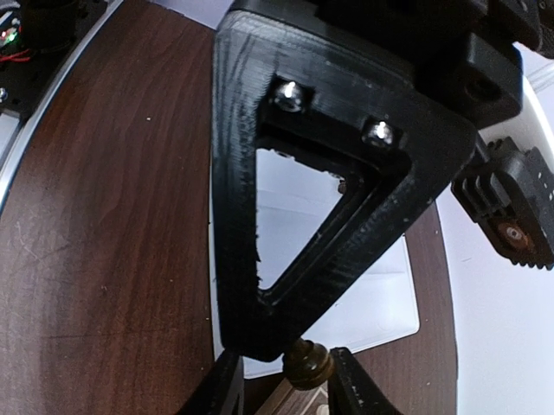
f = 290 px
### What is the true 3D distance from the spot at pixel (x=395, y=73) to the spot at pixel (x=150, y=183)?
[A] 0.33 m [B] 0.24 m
[B]

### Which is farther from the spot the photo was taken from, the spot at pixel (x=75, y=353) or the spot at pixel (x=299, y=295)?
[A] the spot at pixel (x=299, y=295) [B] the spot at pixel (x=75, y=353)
[B]

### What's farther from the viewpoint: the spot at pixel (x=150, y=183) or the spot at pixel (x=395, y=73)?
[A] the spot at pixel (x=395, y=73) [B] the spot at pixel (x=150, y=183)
[B]

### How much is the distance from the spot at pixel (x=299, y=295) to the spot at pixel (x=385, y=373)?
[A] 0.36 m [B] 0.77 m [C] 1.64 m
[A]

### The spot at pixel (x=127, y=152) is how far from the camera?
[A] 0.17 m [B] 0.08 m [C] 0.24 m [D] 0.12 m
[C]

